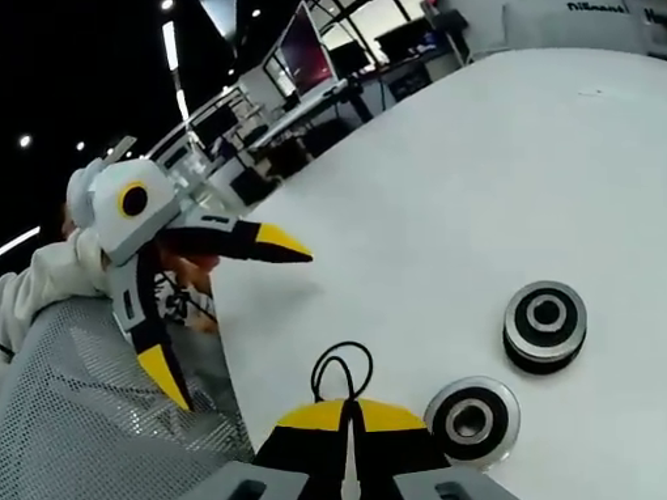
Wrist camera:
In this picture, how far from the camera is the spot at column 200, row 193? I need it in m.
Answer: roughly 4.503m
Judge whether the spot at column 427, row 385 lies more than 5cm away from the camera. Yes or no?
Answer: yes
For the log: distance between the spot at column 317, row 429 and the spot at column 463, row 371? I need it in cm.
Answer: roughly 8.3cm
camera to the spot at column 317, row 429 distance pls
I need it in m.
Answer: roughly 0.073m
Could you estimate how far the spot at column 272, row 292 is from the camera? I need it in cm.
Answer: roughly 26.9cm
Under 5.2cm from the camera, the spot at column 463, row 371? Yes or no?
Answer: no
